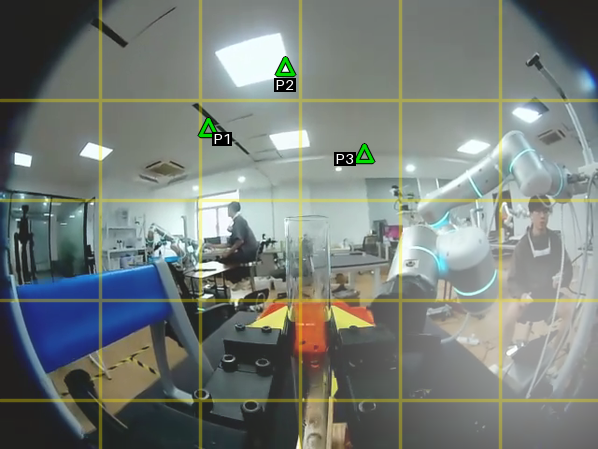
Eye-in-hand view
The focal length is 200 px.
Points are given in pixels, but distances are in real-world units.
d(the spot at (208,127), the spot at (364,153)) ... 291 centimeters
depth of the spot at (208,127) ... 224 centimeters
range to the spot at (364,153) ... 366 centimeters
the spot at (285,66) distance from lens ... 134 centimeters
